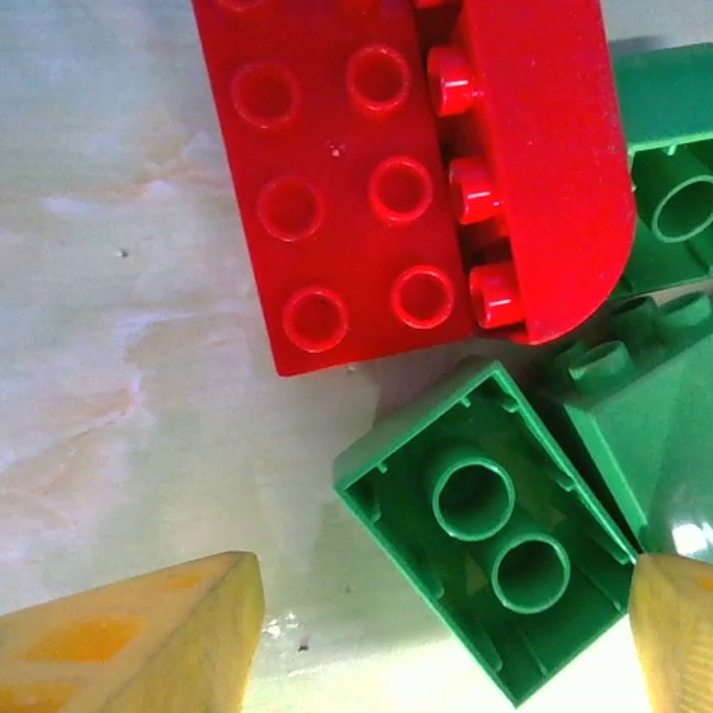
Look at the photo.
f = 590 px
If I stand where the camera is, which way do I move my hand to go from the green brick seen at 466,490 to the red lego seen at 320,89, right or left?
Left.

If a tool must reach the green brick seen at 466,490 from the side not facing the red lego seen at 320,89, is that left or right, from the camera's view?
Right.

